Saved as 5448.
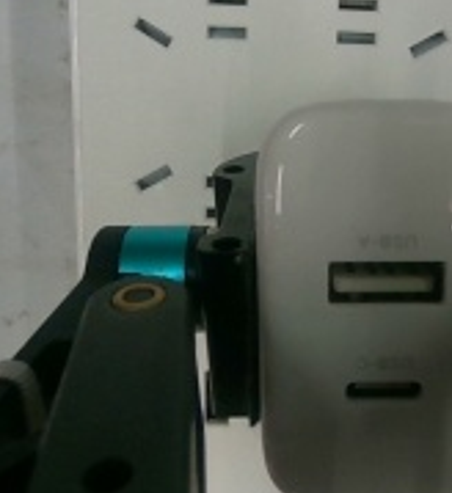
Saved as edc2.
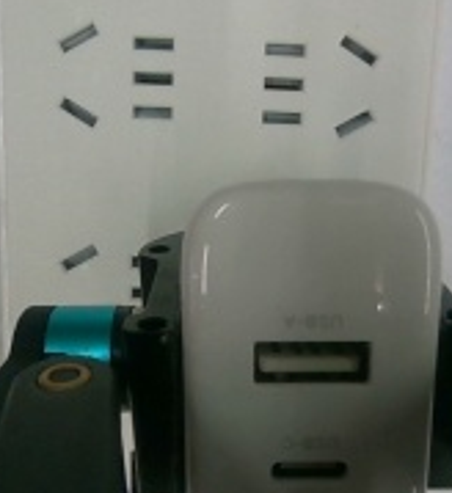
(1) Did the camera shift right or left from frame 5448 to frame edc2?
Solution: right
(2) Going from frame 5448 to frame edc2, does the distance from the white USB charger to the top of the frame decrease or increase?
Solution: increase
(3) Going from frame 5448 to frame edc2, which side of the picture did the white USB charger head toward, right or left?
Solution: left
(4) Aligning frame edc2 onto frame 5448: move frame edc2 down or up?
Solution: up
